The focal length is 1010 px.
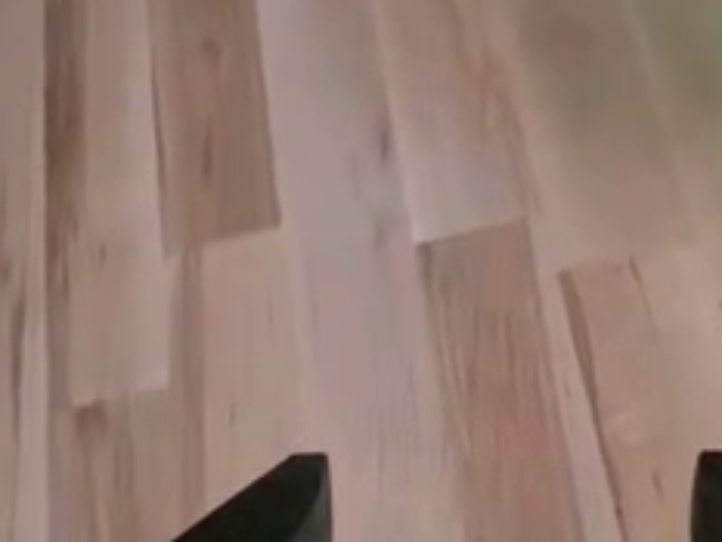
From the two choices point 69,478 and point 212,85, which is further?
point 212,85

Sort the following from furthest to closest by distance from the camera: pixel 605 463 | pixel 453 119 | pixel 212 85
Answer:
pixel 212 85, pixel 453 119, pixel 605 463

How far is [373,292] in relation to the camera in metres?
0.33

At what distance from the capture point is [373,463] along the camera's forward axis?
307 mm

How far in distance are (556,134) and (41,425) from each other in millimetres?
200

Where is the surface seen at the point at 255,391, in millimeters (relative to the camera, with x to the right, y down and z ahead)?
(-33, 40, 327)

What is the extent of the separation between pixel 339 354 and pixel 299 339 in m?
0.01

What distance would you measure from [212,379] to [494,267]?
100 millimetres

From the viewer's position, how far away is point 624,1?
0.36m

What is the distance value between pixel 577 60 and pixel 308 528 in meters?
0.29

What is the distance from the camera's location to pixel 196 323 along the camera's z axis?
0.34 meters

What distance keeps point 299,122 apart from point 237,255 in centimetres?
5.6

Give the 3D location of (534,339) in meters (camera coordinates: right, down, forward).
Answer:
(0.055, 0.022, 0.312)

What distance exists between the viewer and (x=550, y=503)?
0.947ft

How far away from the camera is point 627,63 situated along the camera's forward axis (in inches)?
13.73

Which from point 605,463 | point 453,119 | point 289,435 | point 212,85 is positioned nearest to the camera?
point 605,463

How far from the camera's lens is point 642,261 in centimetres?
31.5

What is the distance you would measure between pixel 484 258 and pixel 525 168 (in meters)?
0.04

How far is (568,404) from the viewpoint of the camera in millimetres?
301

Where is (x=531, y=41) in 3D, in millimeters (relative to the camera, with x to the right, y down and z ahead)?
(62, -82, 362)

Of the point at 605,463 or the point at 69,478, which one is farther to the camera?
the point at 69,478

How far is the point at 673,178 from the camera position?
0.33 metres

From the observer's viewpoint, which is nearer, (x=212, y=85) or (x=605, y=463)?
(x=605, y=463)
